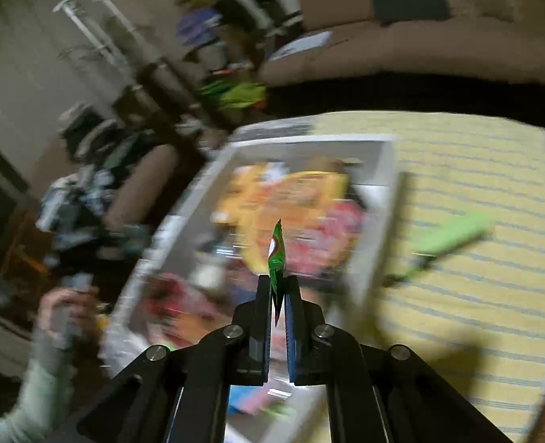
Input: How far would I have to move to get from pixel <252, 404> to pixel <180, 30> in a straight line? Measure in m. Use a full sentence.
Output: The Euclidean distance from pixel <252, 404> to pixel <180, 30> measures 2.280 m.
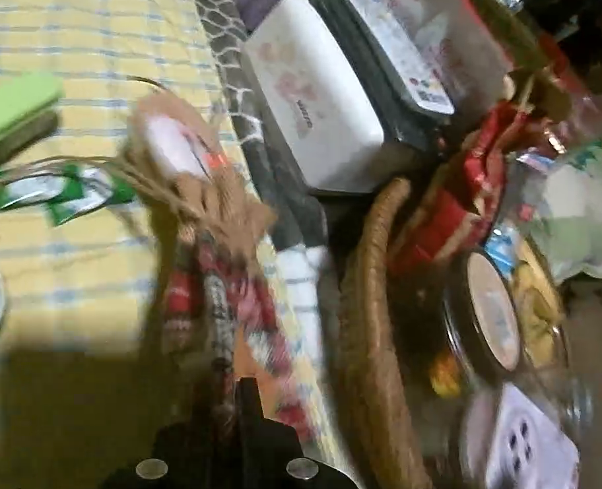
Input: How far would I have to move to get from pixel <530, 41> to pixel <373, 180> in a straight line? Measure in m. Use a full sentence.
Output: The Euclidean distance from pixel <530, 41> to pixel <373, 180> measures 0.240 m.
